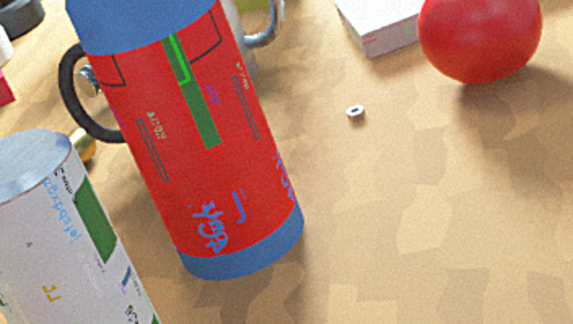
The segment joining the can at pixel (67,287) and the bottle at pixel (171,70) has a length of 4.6 inches.
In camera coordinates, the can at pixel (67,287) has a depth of 12.9 inches.
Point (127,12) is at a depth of 15.2 inches.
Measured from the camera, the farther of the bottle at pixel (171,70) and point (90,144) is point (90,144).
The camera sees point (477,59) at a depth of 20.1 inches.
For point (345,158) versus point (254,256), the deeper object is point (345,158).
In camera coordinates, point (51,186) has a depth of 12.4 inches.
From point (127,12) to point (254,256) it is 5.5 inches.
